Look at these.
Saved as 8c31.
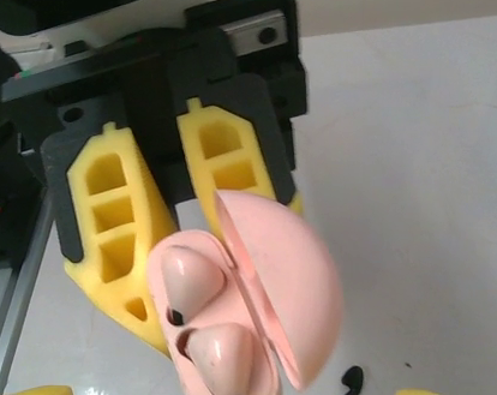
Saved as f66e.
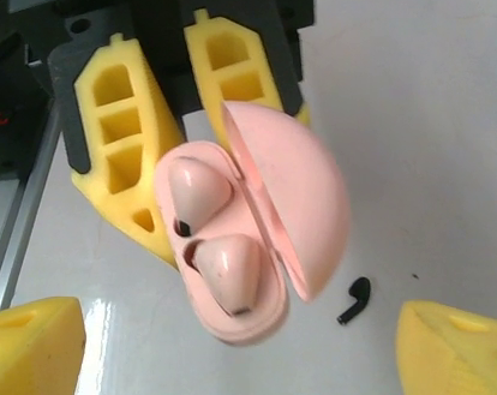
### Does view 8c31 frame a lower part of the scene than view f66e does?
no

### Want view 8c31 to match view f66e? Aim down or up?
down

